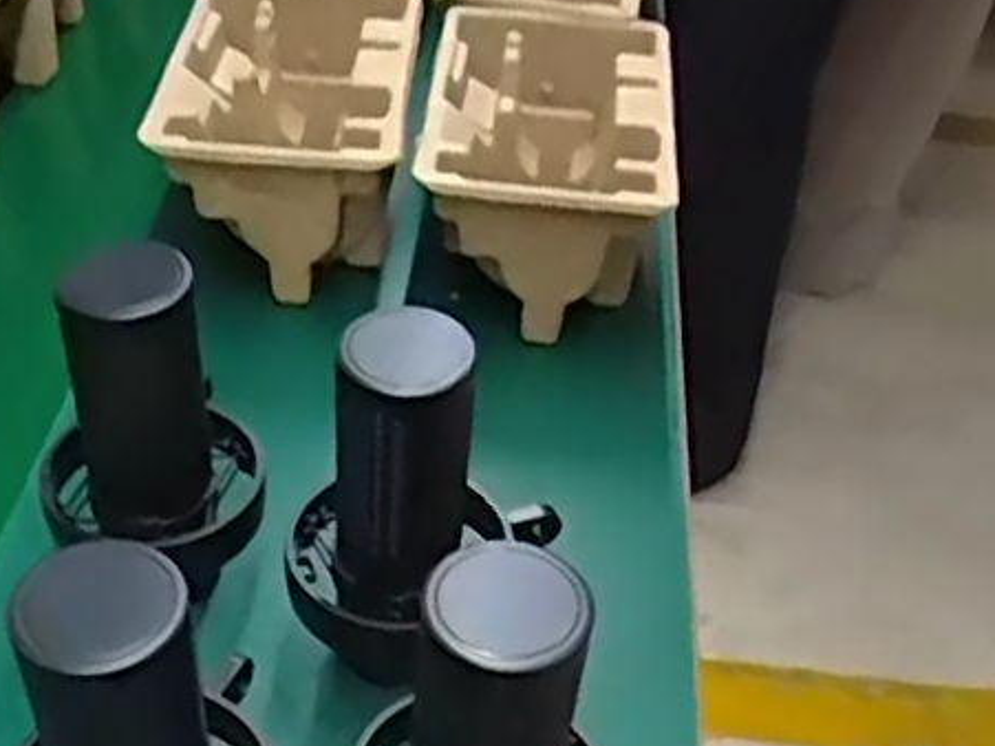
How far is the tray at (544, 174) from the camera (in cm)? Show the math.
Opposite edges: (544, 10), (544, 344)
Physical span ≈ 21.0 cm
Apparent span = 344 − 10 = 334 px
Focal length ≈ 1280 px
Distance = focal length × physical span / apparent span = 1280 × 21.0 / 334 = 80.5 cm
